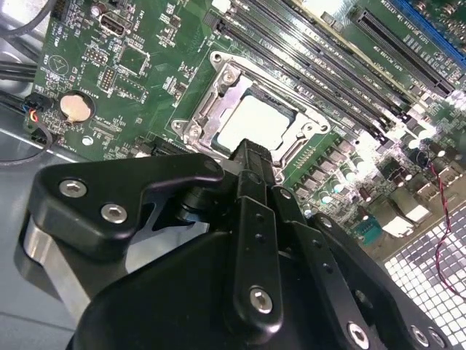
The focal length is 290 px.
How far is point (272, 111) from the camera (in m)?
0.204
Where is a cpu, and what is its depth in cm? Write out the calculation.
Location: (255, 121)
Opposite edges: (231, 116), (277, 146)
Size in pixels = sqrt((277 - 231)^2 + (146 - 116)^2) = 55 px
Real size ≈ 4.3 cm
Depth = focal length * real size / size in pixels = 290 * 4.3 / 55 = 22.7 cm
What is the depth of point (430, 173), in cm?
23.9
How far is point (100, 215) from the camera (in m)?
0.070
